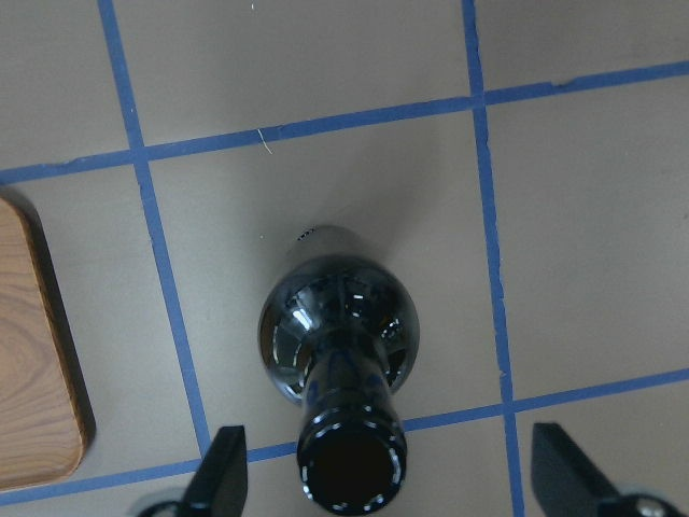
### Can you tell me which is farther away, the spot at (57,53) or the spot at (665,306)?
The spot at (665,306).

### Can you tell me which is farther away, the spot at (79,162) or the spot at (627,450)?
The spot at (627,450).

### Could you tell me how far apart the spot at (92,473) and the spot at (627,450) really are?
About 43.3 cm.

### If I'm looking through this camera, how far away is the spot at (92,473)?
About 38.7 cm.

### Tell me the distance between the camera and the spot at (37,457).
About 37.9 cm.

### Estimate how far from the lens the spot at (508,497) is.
About 41.4 cm.

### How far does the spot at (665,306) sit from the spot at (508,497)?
About 20.0 cm.

